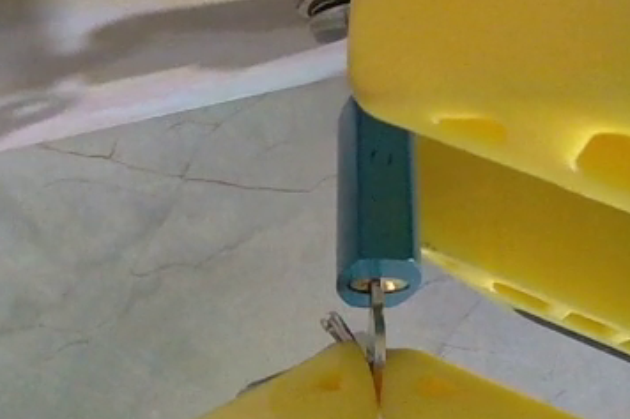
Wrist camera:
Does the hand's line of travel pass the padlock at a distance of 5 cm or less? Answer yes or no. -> yes
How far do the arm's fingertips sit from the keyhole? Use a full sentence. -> The separation between the fingertips and the keyhole measures 1.5 cm.
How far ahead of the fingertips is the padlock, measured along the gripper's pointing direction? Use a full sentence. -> Only counting the approach direction, the padlock is forward of the fingertip plane by 0.9 cm.
